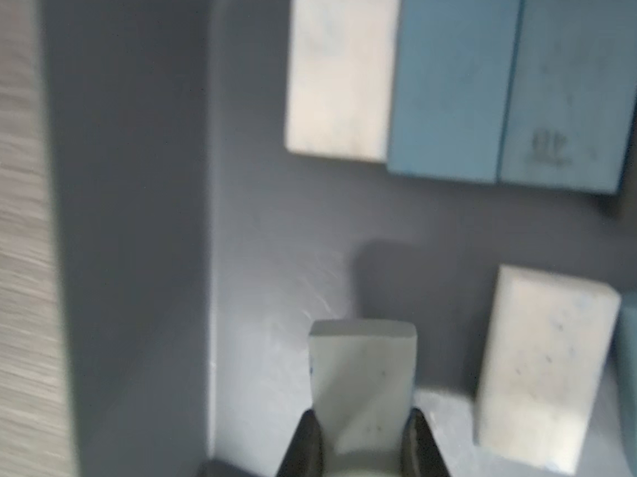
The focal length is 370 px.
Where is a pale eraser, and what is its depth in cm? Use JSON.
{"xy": [364, 354], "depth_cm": 8.3}
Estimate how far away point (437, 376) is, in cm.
10.9
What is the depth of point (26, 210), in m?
0.130
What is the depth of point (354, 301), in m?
0.110
